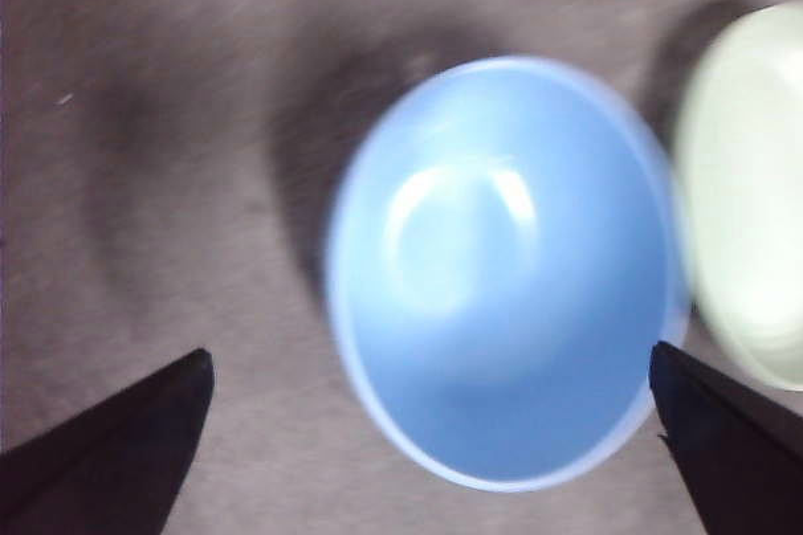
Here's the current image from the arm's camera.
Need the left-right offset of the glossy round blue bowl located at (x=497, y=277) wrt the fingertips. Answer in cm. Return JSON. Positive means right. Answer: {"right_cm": 2.5}
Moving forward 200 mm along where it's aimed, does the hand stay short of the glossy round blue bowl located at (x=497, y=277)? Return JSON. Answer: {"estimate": false}
